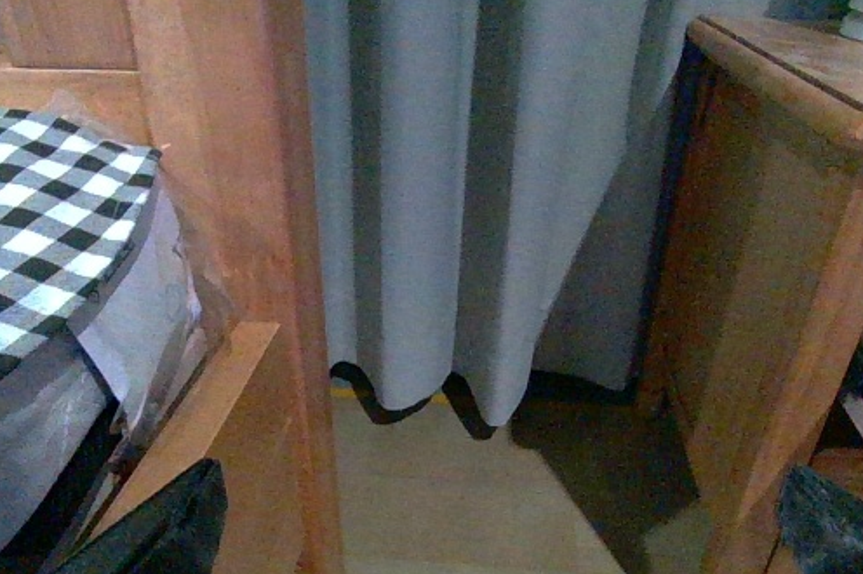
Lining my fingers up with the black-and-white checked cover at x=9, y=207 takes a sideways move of 172 mm left.
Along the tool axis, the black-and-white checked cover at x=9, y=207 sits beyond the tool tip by 177 mm.
